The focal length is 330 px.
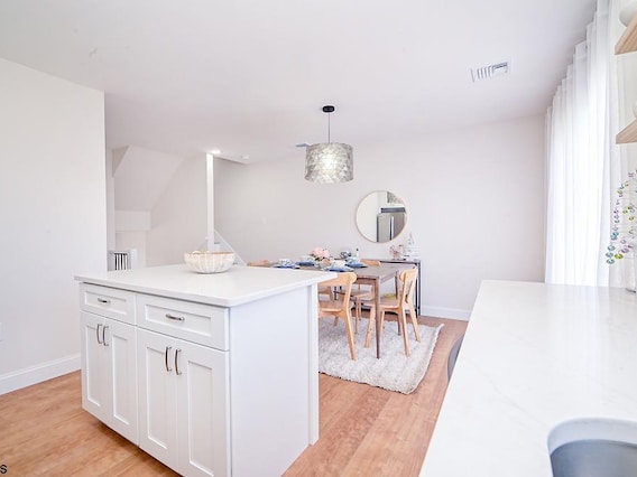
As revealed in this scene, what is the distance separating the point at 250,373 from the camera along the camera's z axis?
132 cm

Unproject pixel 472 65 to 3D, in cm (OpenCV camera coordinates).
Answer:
(116, -131, 255)

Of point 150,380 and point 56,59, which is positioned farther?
point 56,59

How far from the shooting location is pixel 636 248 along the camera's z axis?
4.20 feet

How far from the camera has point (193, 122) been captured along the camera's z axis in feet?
12.1

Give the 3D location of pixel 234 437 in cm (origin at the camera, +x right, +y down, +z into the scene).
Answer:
(-32, 76, 125)

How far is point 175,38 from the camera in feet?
6.85

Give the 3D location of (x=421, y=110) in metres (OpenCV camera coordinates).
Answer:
(1.05, -1.33, 3.45)

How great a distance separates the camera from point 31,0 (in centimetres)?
170

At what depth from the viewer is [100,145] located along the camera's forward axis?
2843 mm

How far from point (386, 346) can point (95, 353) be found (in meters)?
2.36

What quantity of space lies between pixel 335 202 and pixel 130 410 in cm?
393

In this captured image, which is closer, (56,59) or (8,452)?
(8,452)

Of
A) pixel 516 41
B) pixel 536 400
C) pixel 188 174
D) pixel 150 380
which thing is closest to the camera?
pixel 536 400

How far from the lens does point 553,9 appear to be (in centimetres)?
195

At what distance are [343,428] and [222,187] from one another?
210 inches

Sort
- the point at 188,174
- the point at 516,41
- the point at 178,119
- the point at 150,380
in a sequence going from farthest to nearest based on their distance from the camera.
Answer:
the point at 188,174 > the point at 178,119 > the point at 516,41 > the point at 150,380

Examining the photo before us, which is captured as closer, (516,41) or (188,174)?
(516,41)

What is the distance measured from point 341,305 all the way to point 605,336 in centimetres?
229

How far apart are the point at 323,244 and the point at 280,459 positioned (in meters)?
3.78

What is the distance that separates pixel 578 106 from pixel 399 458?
8.51 ft

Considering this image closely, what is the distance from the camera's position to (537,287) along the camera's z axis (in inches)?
62.0

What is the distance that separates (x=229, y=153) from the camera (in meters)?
5.17
